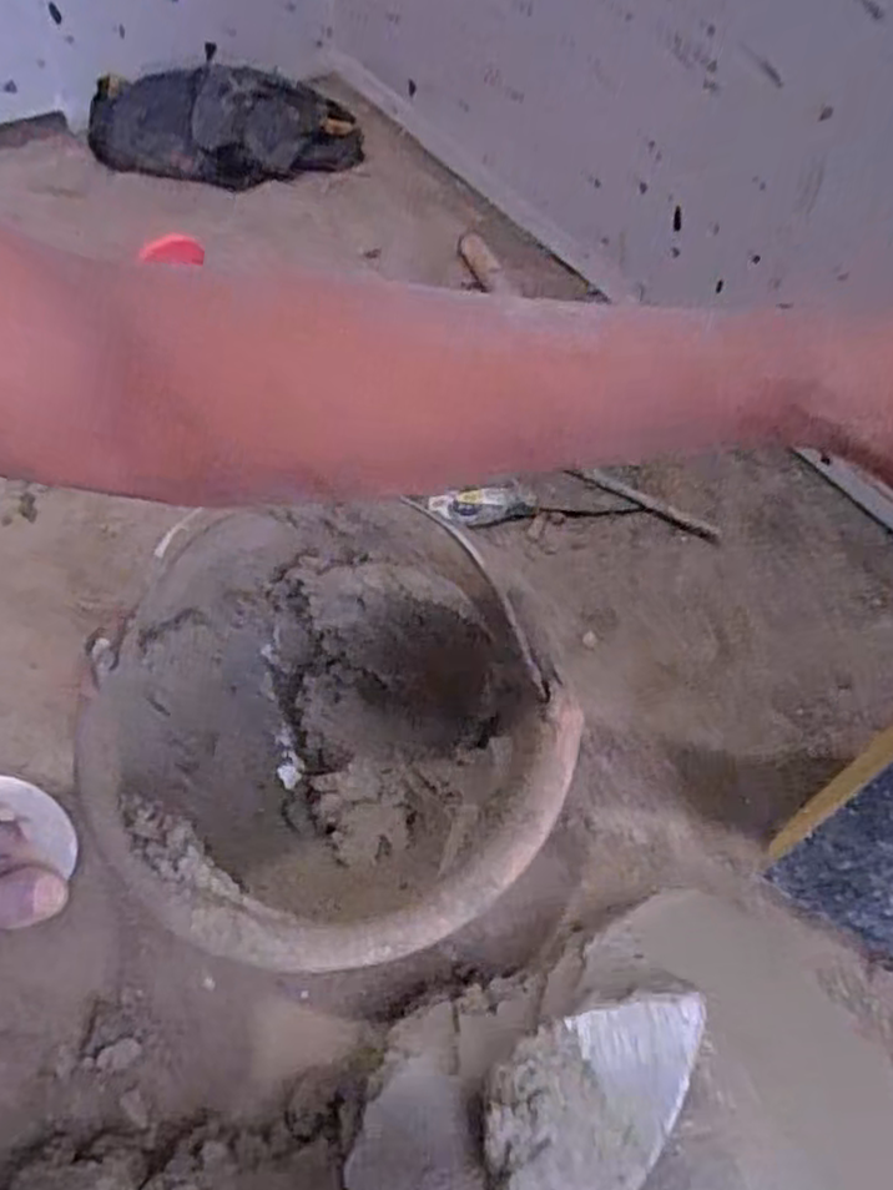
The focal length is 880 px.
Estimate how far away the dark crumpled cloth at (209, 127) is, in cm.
99.9
